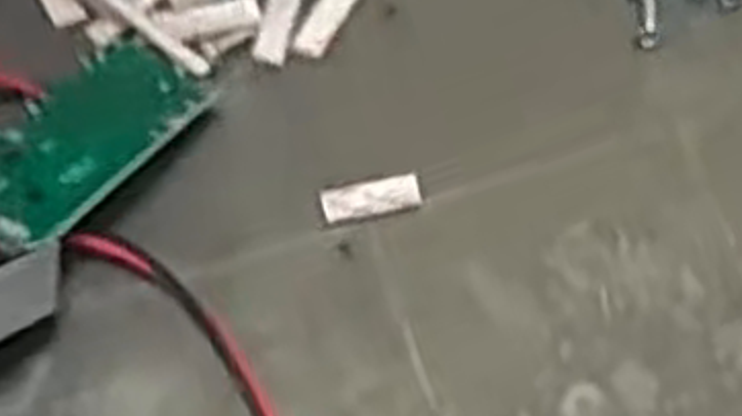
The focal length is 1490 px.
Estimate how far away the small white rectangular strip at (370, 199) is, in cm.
29.8
